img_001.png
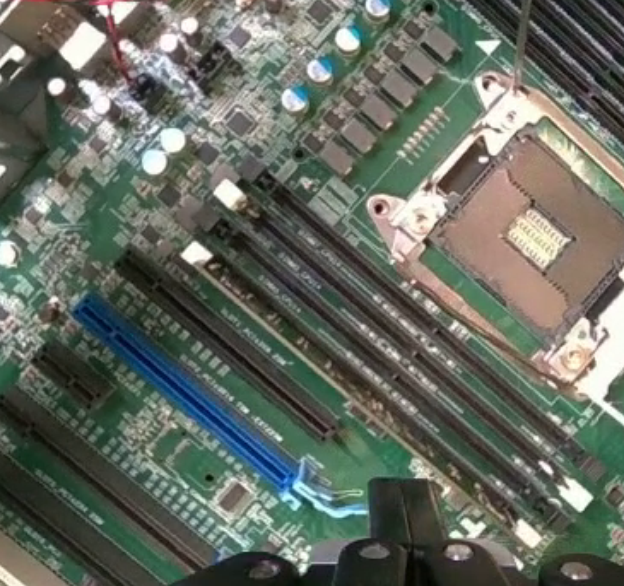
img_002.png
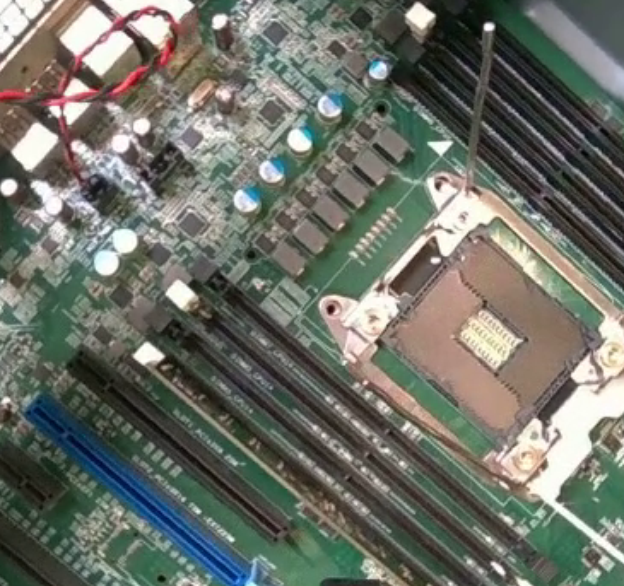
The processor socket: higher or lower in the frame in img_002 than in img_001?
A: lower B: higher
A: lower
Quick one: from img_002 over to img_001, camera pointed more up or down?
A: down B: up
A: down
